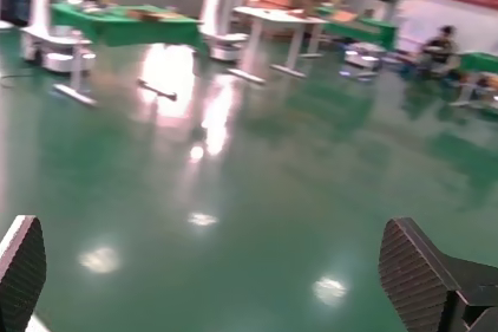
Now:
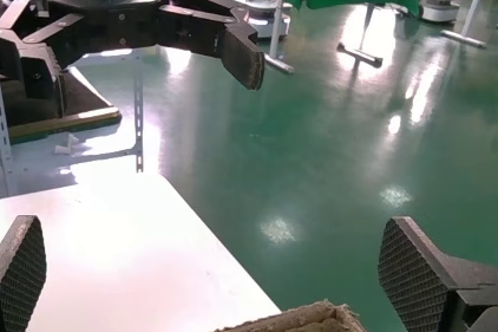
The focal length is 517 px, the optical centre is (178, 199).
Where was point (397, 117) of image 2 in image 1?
[196, 148]
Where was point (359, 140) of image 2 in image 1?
[161, 169]
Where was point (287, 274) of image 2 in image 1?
[100, 304]
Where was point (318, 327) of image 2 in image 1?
out of view
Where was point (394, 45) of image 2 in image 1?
[193, 81]
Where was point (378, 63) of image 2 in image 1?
[174, 97]
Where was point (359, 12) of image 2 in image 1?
[157, 49]
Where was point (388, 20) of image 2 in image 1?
[187, 57]
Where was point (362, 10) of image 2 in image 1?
[160, 47]
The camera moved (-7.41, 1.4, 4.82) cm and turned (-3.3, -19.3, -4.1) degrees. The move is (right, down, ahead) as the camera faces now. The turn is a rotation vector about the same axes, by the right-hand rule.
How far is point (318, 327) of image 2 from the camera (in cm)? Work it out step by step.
In image 1: out of view, so can't triangulate
Depth by eye ≈ 46.2 cm
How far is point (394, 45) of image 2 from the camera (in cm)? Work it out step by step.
In image 1: (193, 81)
Lens distortion: small
With the camera's turn undone = (193, 81) rotated by (3.3, 19.3, 4.1) degrees = (388, 47)
Shift in x = 388 - 394 = -6 px, too small to triangulate
Depth by eye ≈ 454.1 cm
